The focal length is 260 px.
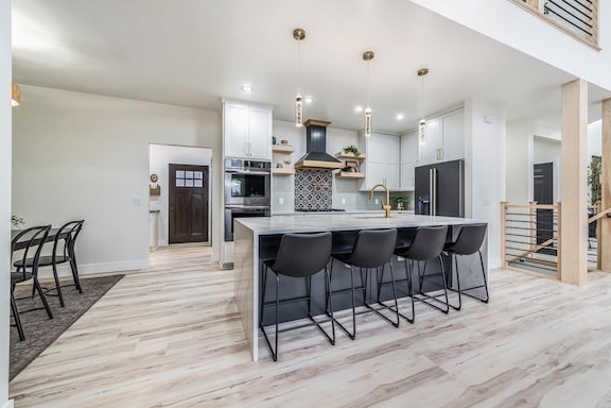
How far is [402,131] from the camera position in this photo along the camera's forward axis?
18.1ft

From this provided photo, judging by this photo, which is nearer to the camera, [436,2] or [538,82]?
[436,2]

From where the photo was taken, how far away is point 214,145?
4.49m

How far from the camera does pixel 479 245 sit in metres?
2.60

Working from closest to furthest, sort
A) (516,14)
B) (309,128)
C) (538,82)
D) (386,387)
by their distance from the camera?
(386,387)
(516,14)
(538,82)
(309,128)

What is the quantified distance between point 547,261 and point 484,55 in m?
3.59

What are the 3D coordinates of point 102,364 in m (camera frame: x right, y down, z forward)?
(-1.32, 1.04, 1.75)

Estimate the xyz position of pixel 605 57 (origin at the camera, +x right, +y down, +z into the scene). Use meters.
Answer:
(4.00, -1.95, 3.43)

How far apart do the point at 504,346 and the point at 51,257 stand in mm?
4202

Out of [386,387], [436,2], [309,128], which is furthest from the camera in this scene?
[309,128]

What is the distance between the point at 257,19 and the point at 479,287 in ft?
11.0

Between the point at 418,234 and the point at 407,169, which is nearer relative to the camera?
the point at 418,234

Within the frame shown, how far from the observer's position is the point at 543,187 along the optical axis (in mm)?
6113

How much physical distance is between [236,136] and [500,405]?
13.0 ft

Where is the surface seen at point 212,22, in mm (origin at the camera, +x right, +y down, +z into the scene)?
(-782, -1528, 2221)

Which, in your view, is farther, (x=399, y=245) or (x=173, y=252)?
(x=173, y=252)

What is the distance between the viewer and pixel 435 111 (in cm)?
438

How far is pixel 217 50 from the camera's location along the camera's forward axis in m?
2.65

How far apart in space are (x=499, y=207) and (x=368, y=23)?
3.47 metres

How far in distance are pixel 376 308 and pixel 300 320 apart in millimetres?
753

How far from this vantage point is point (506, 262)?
4.08 metres

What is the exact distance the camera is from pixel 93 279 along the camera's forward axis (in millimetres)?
3479

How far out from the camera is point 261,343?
2.00 meters
